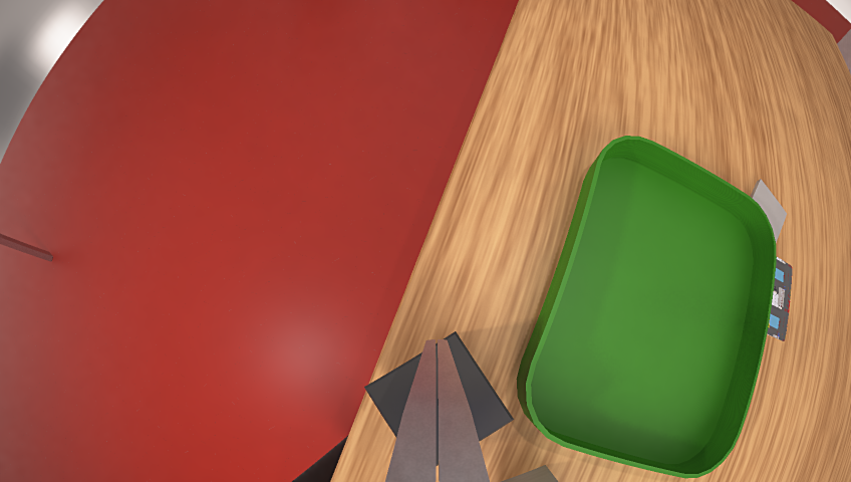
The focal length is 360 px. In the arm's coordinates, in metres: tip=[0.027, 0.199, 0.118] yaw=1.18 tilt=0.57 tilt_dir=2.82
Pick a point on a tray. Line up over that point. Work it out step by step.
Tray: pixel (652, 315)
Going straight down, the gripper lands at: (440, 342)
Gap right in the picture ≈ 0.177 m
Gap up in the picture ≈ 0.009 m
Picture right, in the arm's axes = (cos(yaw), sin(yaw)) = (cos(1.18), sin(1.18)) = (0.381, 0.925)
Picture up, in the arm's axes = (-sin(yaw), cos(yaw)) = (-0.925, 0.381)
Move = gap right × picture right + gap up × picture up = 0.177 × (0.381, 0.925) + 0.009 × (-0.925, 0.381) = (0.059, 0.167) m
Goal = tip + move = (0.027, 0.199) + (0.059, 0.167) = (0.086, 0.366) m
Distance to move = √(0.059² + 0.167²) = 0.177 m
Lined up already (within 0.02 m)? 0.177 ≥ 0.02, so no
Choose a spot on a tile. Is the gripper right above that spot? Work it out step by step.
Tile: pixel (769, 207)
Going straight down, the gripper lands at: (440, 342)
Gap right in the picture ≈ 0.363 m
Gap up in the picture ≈ 0.106 m
Picture right, in the arm's axes = (cos(yaw), sin(yaw)) = (cos(1.18), sin(1.18)) = (0.381, 0.925)
Picture up, in the arm's axes = (-sin(yaw), cos(yaw)) = (-0.925, 0.381)
Move = gap right × picture right + gap up × picture up = 0.363 × (0.381, 0.925) + 0.106 × (-0.925, 0.381) = (0.040, 0.376) m
Goal = tip + move = (0.027, 0.199) + (0.040, 0.376) = (0.067, 0.575) m
Distance to move = √(0.040² + 0.376²) = 0.378 m
Lined up (within 0.02 m)? 0.378 ≥ 0.02, so no
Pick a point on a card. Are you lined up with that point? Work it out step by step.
Card: pixel (781, 300)
Going straight down, the gripper lands at: (440, 342)
Gap right in the picture ≈ 0.363 m
Gap up in the picture ≈ 0.004 m
Picture right, in the arm's axes = (cos(yaw), sin(yaw)) = (cos(1.18), sin(1.18)) = (0.381, 0.925)
Picture up, in the arm's axes = (-sin(yaw), cos(yaw)) = (-0.925, 0.381)
Move = gap right × picture right + gap up × picture up = 0.363 × (0.381, 0.925) + 0.004 × (-0.925, 0.381) = (0.135, 0.337) m
Goal = tip + move = (0.027, 0.199) + (0.135, 0.337) = (0.162, 0.536) m
Distance to move = √(0.135² + 0.337²) = 0.363 m
Lined up (within 0.02 m)? 0.363 ≥ 0.02, so no
